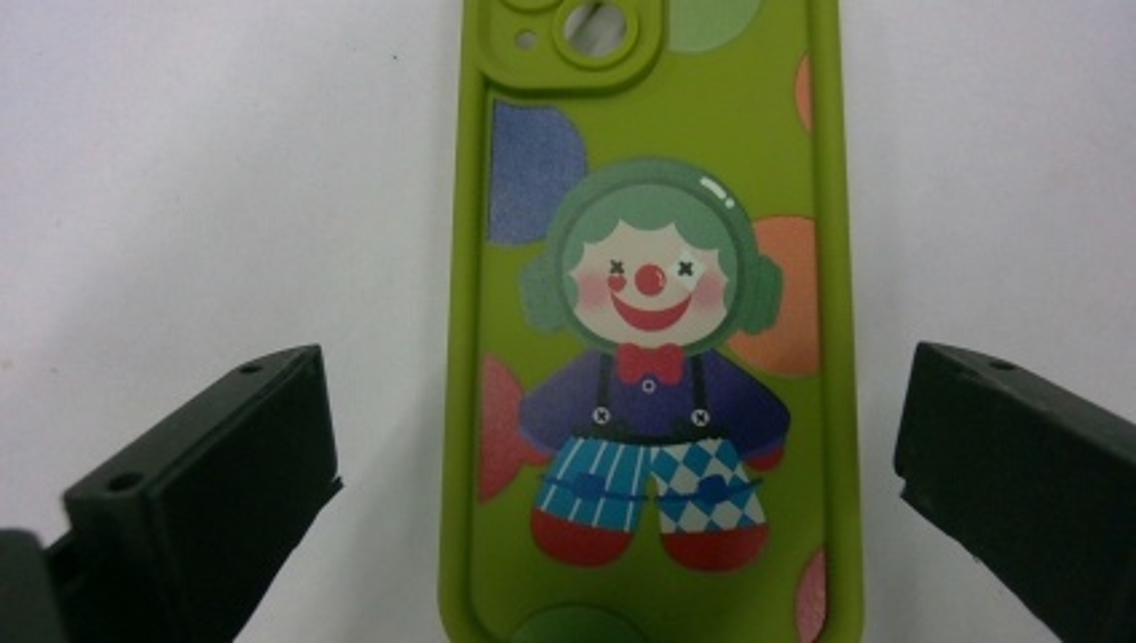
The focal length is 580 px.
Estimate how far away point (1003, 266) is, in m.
0.119
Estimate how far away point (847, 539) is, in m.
0.106
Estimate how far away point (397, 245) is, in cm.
13.0
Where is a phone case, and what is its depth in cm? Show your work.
Position in the image: (652, 486)
Endpoints: (451, 321), (850, 321)
Size in pixels = 850 - 451 = 399 px
Real size: about 7.8 cm
Depth = focal length * real size / size in pixels = 580 * 7.8 / 399 = 11.3 cm
